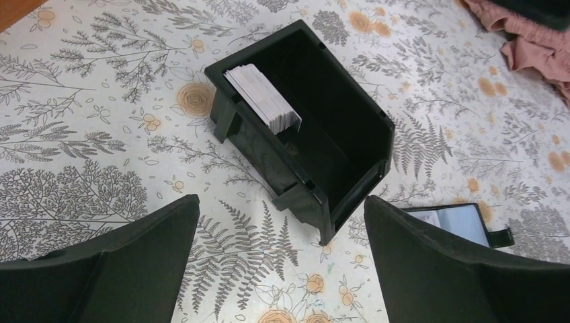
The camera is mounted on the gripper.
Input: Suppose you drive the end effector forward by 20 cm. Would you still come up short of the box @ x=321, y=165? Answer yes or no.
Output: No.
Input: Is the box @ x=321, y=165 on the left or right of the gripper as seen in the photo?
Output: Right.
